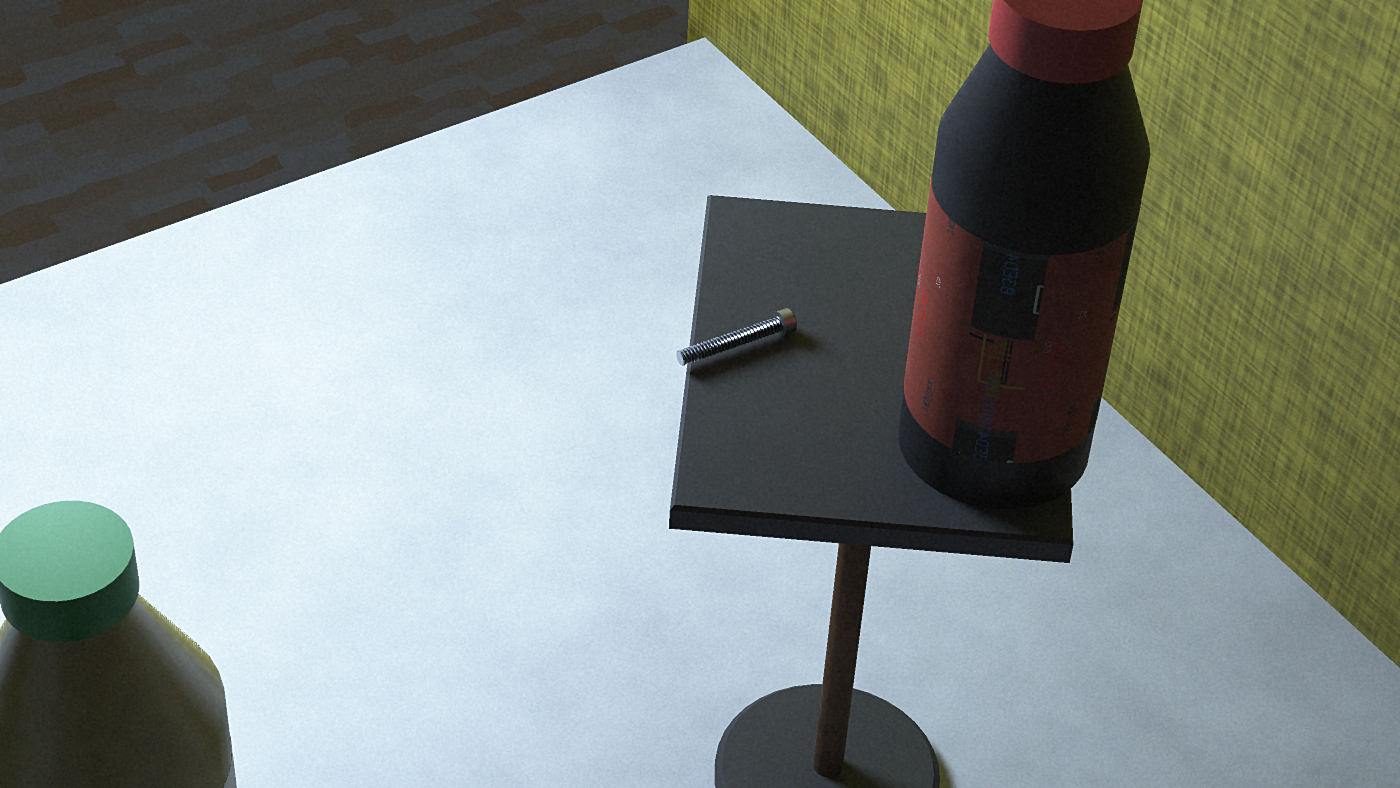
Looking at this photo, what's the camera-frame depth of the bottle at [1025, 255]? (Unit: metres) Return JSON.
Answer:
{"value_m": 0.546}
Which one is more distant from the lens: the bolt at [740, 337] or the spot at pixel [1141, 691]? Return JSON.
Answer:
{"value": "spot at pixel [1141, 691]"}
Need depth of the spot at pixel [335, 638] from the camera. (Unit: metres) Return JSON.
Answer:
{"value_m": 0.780}
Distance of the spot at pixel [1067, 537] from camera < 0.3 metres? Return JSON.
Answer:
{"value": false}
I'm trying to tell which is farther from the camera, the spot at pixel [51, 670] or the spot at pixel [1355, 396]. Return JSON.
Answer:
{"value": "spot at pixel [1355, 396]"}
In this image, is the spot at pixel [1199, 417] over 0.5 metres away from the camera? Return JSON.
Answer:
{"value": true}
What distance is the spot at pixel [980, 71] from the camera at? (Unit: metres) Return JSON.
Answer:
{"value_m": 0.540}
